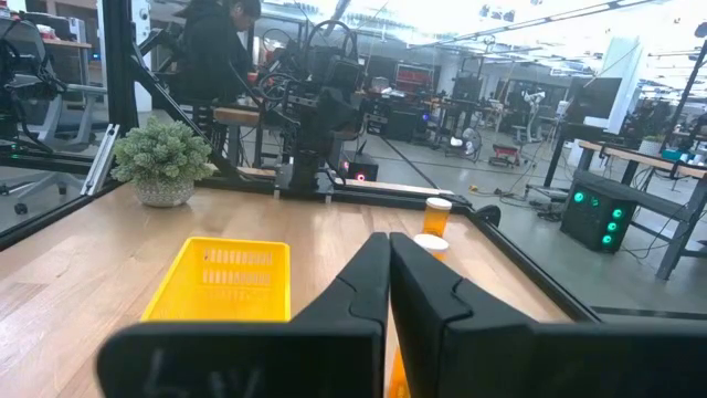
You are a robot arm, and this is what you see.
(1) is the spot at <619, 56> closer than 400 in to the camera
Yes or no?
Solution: Yes.
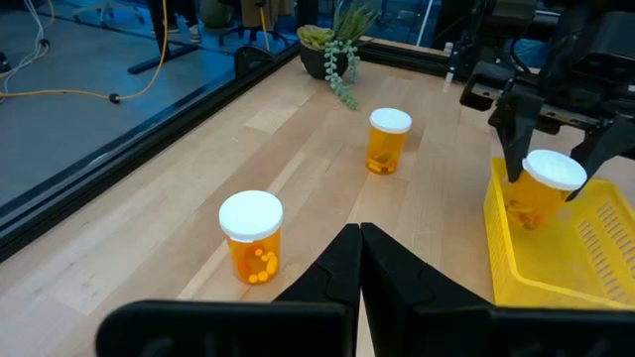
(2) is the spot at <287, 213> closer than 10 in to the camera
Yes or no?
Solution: No.
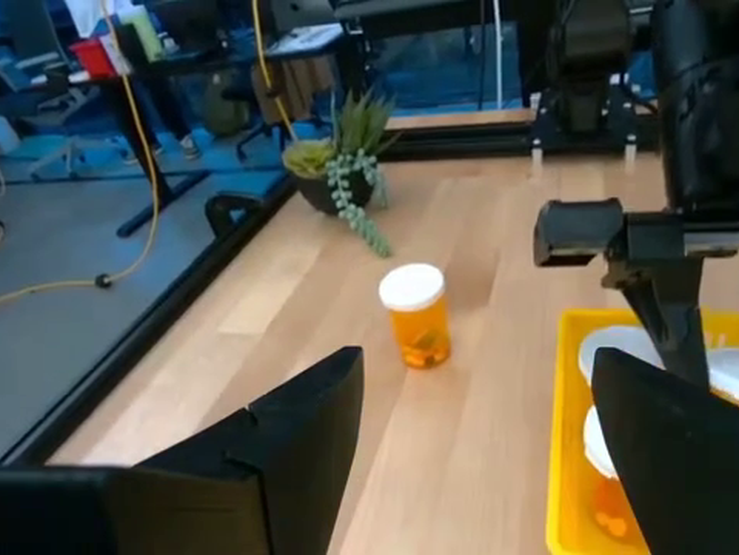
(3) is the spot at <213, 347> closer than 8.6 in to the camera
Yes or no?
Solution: No.
